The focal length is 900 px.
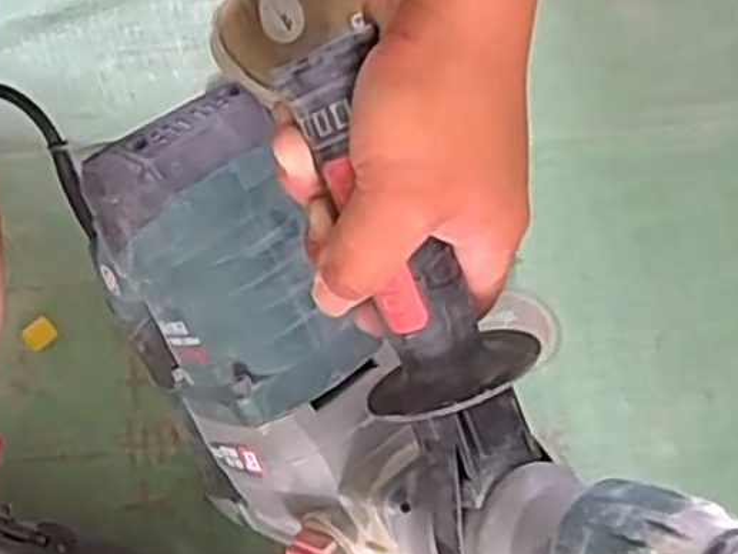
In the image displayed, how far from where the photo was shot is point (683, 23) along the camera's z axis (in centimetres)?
86.2

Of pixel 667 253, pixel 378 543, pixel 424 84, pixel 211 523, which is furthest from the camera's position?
pixel 667 253

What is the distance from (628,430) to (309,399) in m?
0.358

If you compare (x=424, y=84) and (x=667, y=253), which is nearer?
(x=424, y=84)

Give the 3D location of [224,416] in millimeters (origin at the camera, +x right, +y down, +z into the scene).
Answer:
(-67, 65, 415)

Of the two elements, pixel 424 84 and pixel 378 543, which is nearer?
pixel 424 84

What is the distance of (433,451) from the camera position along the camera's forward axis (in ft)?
1.178

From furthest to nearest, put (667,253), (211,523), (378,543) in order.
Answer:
(667,253)
(211,523)
(378,543)

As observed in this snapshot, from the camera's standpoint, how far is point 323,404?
41.0 cm

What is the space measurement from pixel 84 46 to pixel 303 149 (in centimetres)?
47.8

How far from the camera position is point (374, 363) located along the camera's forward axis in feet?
1.390

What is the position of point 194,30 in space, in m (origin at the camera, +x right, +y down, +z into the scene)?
(-0.145, -0.197, 0.763)

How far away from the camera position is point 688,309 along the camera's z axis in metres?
0.724

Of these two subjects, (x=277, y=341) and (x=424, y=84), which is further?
(x=277, y=341)

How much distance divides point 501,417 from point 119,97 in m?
0.485

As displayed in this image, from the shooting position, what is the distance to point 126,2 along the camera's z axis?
76.2 cm

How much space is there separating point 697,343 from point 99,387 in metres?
0.434

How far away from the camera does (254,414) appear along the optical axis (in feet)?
1.303

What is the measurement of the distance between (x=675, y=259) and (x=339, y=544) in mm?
435

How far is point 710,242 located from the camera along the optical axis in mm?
749

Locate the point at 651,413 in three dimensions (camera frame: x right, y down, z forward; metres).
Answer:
(0.199, 0.102, 0.693)

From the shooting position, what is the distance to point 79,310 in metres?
0.619

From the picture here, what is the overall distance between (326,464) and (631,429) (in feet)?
1.163
